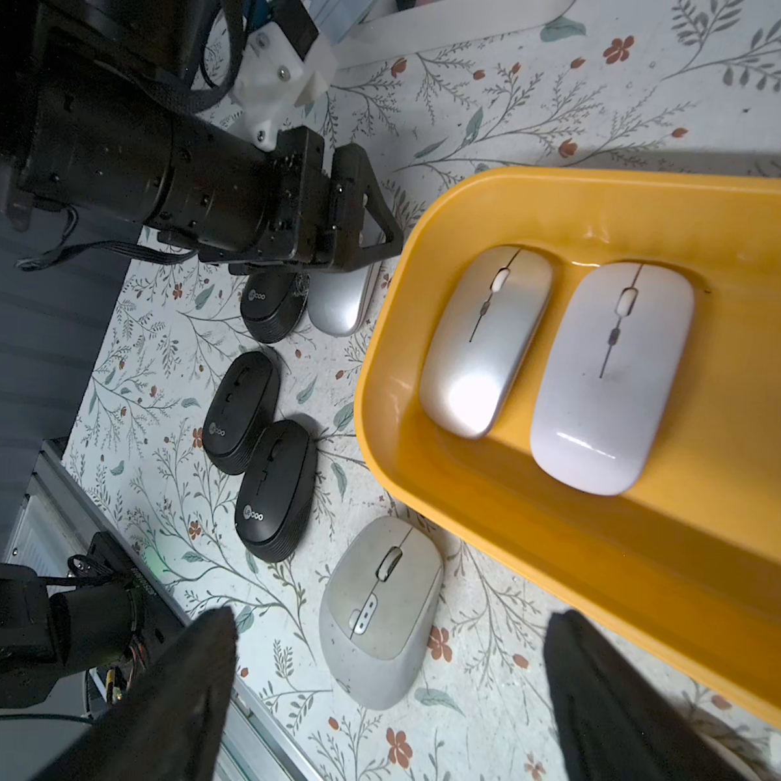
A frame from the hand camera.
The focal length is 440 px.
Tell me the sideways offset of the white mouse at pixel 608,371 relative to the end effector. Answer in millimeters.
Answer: About 103mm right, I think.
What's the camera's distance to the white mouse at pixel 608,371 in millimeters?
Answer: 213mm or so.
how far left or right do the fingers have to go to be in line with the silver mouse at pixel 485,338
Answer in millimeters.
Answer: It comes to 50mm right.
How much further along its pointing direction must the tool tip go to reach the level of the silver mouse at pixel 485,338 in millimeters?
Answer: Something like 172mm.
